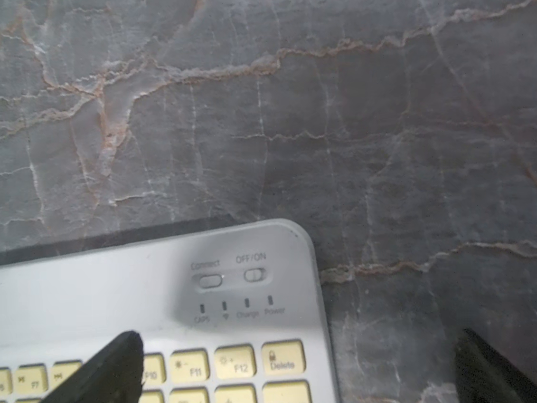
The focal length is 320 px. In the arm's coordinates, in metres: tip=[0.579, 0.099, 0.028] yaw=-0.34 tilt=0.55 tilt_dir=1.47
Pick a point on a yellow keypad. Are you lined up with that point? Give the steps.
Yellow keypad: at (236, 365)
Where the gripper would land: (303, 343)
Error right in the picture ≈ -0.023 m
Error up in the picture ≈ -0.008 m
Picture right, in the arm's axes = (cos(yaw), sin(yaw)) = (cos(-0.34), sin(-0.34)) = (0.943, -0.333)
Picture up, in the arm's axes = (-sin(yaw), cos(yaw)) = (0.333, 0.943)
Move = error right × picture right + error up × picture up = -0.023 × (0.943, -0.333) + (-0.008) × (0.333, 0.943) = (-0.024, 0.000) m
Target = tip + move = (0.579, 0.099) + (-0.024, 0.000) = (0.555, 0.099) m
Length of the move = √((-0.024)² + 0.000²) = 0.024 m
Lined up (within 0.02 m)? 0.024 ≥ 0.02, so no
